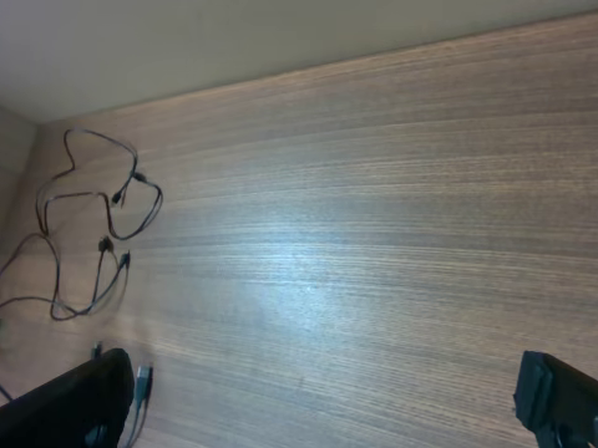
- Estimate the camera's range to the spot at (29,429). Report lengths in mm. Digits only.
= 67
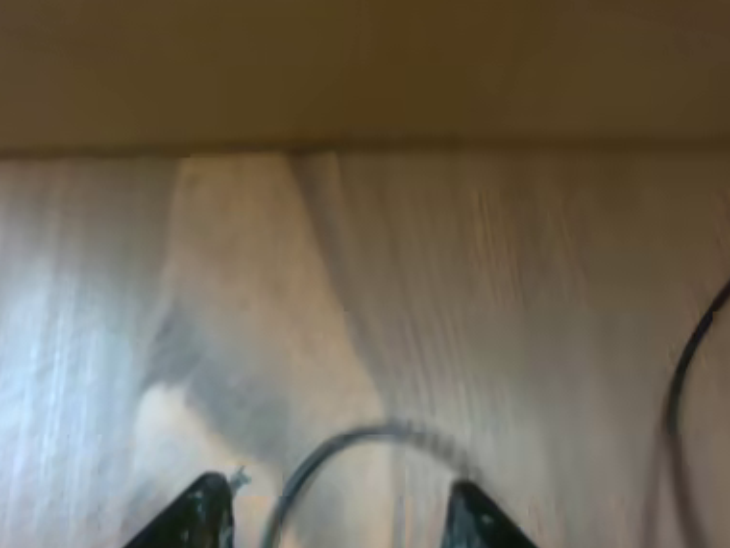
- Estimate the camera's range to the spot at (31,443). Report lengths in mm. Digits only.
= 242
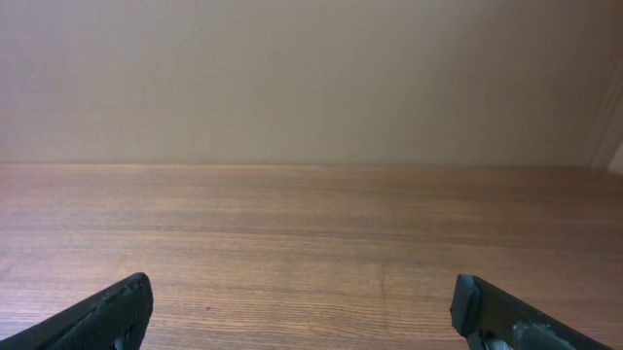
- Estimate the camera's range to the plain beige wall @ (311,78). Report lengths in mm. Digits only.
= 571
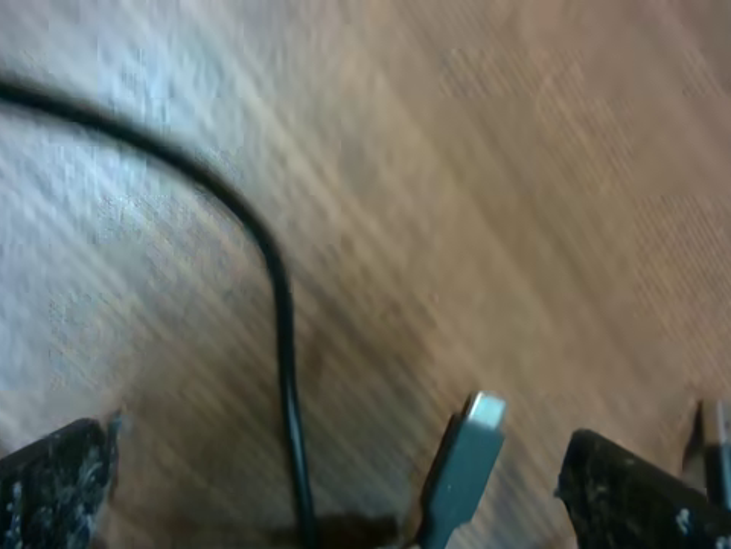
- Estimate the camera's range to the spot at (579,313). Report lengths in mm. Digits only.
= 136
